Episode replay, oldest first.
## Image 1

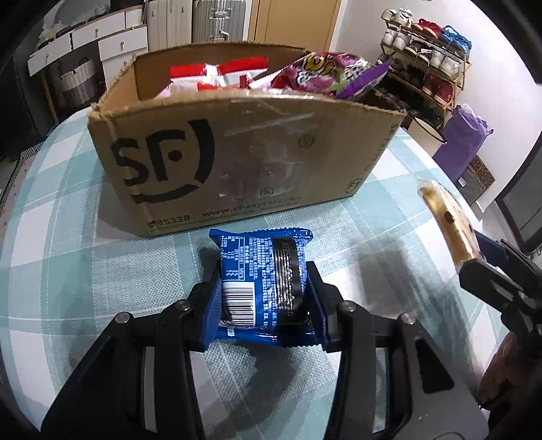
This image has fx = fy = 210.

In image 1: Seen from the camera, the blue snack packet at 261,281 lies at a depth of 10.8 centimeters.
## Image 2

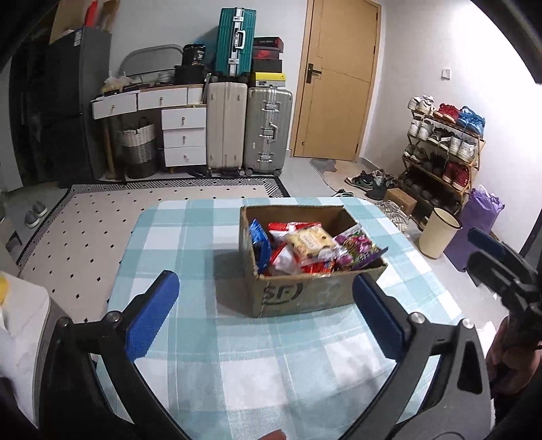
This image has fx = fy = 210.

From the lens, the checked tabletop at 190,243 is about 49.8 centimeters away.
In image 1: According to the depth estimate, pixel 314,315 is 8.8 centimeters from the camera.
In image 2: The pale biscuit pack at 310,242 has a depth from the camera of 35.7 centimeters.
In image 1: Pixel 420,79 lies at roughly 112.0 centimeters from the camera.
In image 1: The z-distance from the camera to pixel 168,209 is 14.9 centimeters.
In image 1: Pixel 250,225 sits 19.5 centimeters from the camera.
